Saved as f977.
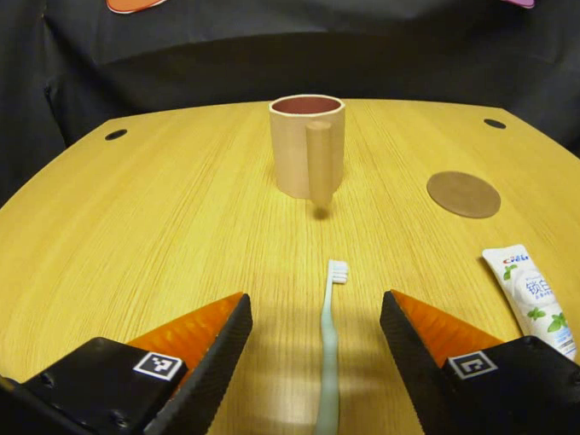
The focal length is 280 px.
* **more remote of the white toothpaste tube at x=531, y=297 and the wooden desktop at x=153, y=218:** The wooden desktop.
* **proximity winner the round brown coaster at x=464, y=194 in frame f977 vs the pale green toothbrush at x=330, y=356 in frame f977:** The pale green toothbrush.
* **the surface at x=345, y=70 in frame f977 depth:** 51.3 centimetres.
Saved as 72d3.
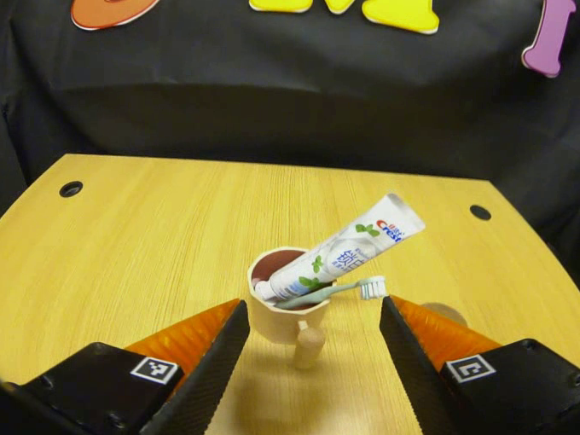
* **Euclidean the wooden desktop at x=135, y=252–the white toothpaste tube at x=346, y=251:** 29.6 centimetres.
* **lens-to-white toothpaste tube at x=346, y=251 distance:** 17.3 centimetres.
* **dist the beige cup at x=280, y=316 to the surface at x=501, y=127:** 63.1 centimetres.
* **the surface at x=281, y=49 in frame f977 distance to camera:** 48.3 centimetres.
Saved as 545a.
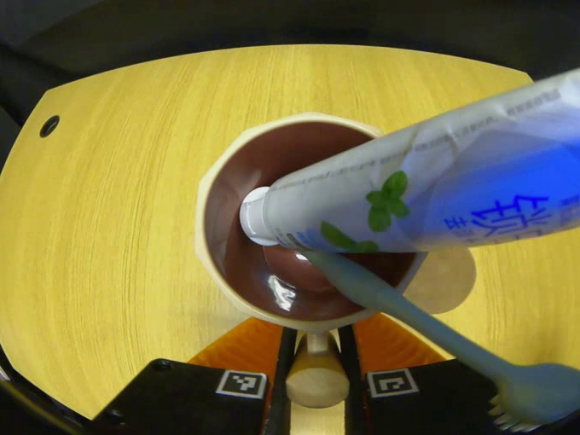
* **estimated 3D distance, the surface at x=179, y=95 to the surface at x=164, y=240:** 27.6 centimetres.
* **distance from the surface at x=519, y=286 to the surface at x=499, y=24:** 55.3 centimetres.
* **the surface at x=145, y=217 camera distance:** 34.4 centimetres.
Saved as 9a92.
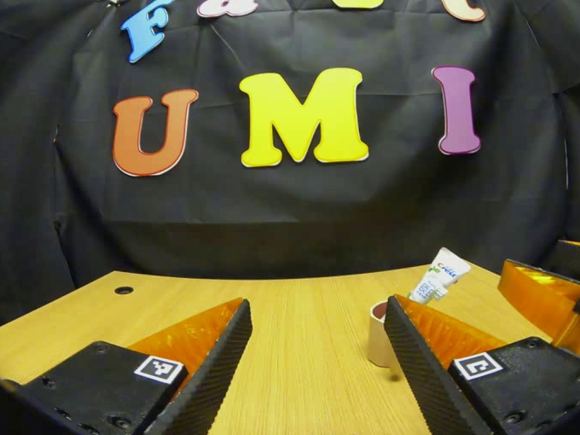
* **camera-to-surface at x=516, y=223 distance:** 45.3 centimetres.
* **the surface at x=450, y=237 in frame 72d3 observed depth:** 40.7 centimetres.
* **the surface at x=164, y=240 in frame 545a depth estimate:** 33.2 centimetres.
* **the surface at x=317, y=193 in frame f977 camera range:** 24.3 centimetres.
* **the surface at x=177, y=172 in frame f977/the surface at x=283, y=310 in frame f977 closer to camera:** The surface at x=283, y=310 in frame f977.
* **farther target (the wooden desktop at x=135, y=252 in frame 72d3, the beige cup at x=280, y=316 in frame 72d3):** The wooden desktop.
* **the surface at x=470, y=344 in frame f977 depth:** 8.4 centimetres.
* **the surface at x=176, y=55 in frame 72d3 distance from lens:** 37.9 centimetres.
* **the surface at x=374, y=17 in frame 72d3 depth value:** 32.4 centimetres.
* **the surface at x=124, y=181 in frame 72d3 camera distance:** 45.9 centimetres.
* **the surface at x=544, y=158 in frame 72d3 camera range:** 45.0 centimetres.
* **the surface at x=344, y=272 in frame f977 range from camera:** 20.9 centimetres.
